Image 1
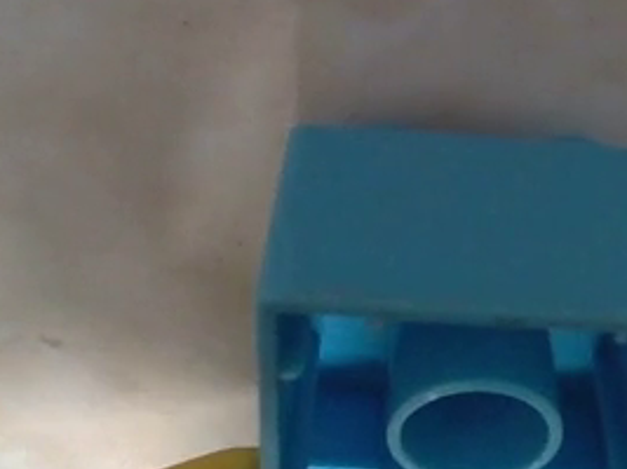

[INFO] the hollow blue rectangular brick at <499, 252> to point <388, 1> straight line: 22 mm
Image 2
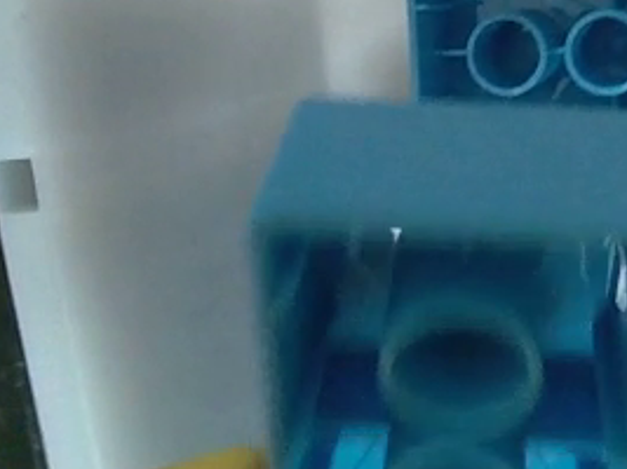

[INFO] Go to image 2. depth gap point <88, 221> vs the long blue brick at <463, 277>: 51 mm
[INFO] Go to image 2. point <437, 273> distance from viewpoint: 73 mm
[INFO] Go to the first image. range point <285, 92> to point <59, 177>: 23 mm
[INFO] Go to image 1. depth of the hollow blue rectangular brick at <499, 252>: 62 mm
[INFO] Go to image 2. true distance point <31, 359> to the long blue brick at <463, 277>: 74 mm
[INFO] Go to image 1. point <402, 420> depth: 69 mm
